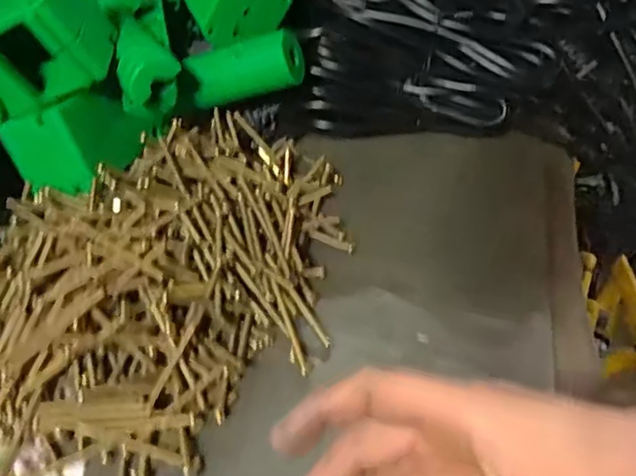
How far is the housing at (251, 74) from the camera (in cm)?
37.4
